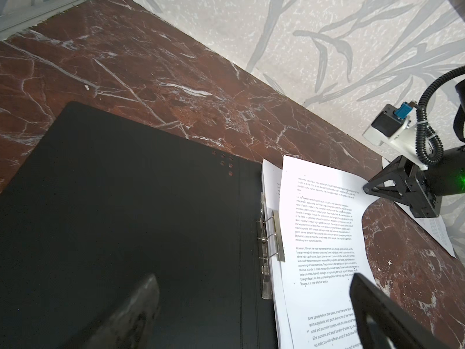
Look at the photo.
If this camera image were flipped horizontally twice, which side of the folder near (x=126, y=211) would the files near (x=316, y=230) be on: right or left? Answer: Right.
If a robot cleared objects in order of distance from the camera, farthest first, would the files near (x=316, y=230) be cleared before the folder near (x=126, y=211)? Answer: Yes.
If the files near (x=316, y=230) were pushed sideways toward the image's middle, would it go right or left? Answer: Left.
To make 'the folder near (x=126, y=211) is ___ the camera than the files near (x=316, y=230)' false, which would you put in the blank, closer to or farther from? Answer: Farther from.
